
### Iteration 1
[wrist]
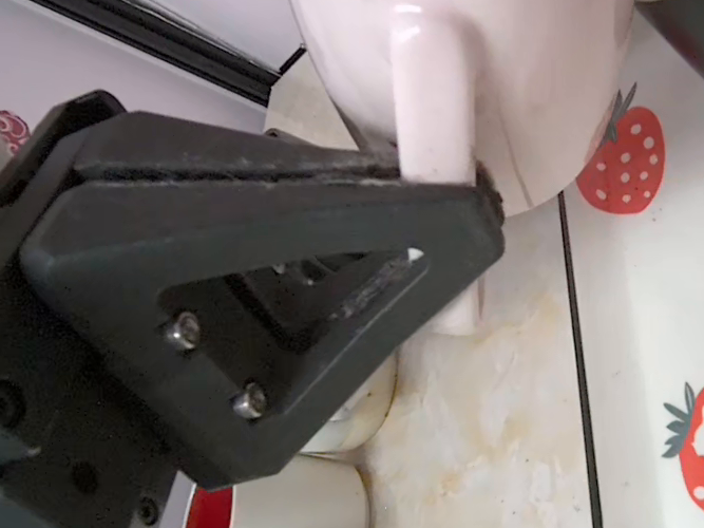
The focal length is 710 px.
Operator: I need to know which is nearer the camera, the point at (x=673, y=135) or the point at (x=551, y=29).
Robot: The point at (x=551, y=29).
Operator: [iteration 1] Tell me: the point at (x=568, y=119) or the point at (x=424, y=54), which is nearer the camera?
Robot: The point at (x=424, y=54).

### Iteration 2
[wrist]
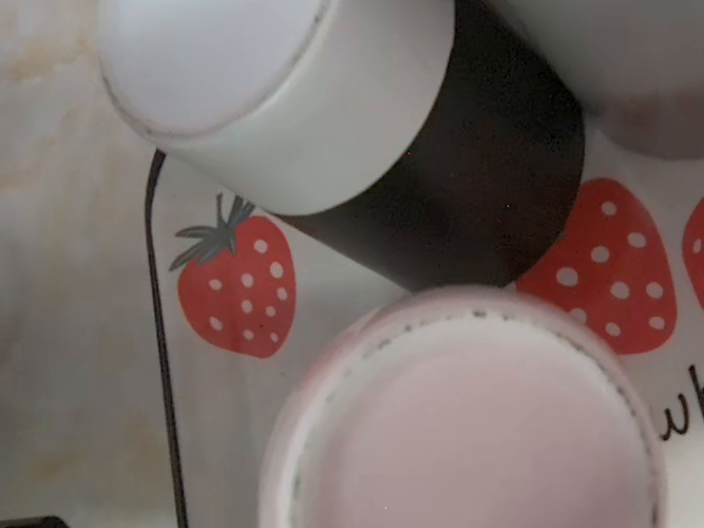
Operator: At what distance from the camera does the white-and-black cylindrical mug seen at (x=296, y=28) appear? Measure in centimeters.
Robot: 14.5 cm.
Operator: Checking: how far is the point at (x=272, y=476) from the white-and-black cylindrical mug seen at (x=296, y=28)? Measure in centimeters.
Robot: 7.9 cm.
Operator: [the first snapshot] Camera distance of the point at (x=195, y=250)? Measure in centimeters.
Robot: 13.8 cm.
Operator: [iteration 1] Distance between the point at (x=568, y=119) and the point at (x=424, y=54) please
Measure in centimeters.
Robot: 3.9 cm.
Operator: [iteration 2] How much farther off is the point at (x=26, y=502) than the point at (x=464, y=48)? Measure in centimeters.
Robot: 17.8 cm.
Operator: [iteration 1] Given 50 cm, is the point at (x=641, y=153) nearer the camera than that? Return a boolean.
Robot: True
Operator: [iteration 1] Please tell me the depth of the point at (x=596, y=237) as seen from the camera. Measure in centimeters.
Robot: 30.0 cm.
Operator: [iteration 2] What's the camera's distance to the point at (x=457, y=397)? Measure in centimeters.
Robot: 10.3 cm.
